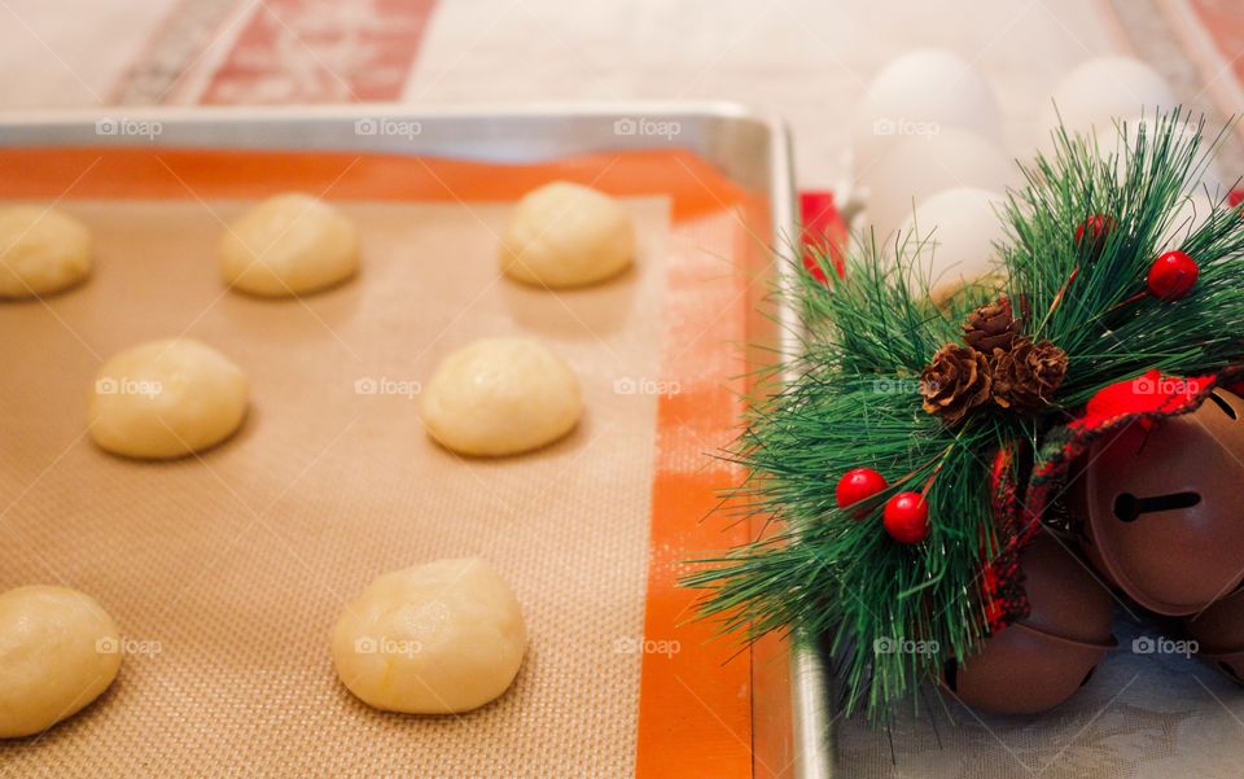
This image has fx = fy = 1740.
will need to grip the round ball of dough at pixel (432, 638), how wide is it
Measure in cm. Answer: 4.7 cm
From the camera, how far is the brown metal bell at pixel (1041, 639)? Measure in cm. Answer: 38.1 cm
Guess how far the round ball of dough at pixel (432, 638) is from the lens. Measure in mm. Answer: 429 mm
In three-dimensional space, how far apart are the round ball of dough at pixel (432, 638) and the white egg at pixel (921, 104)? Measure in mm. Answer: 248 mm
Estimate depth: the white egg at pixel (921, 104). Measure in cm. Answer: 56.1 cm
